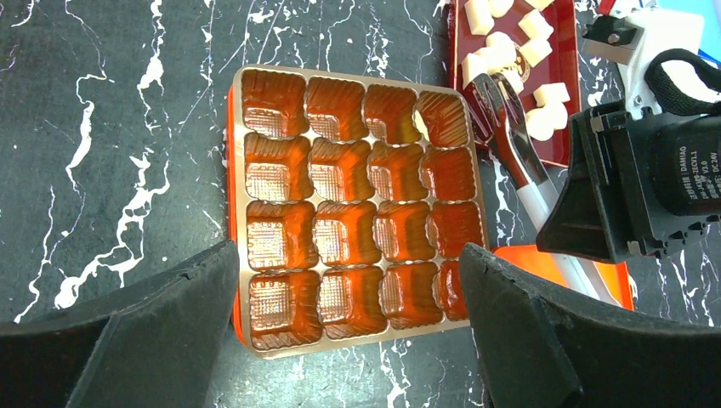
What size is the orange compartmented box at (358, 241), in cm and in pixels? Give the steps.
Actual span ≈ 17.8 cm
Edge pixels: (352, 75), (362, 343)
Span in pixels = √((362 - 352)² + (343 - 75)²) = 268 px
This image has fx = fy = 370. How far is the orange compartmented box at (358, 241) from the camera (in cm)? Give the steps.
Distance = focal length · actual span / span in pixels = 370 · 17.8 / 268 = 24.6 cm
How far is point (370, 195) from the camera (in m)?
0.258
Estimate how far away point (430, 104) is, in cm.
29.7
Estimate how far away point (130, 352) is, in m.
0.076
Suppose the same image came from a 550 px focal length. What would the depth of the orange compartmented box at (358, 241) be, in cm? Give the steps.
Distance = focal length · actual span / span in pixels = 550 · 17.8 / 268 = 36.5 cm
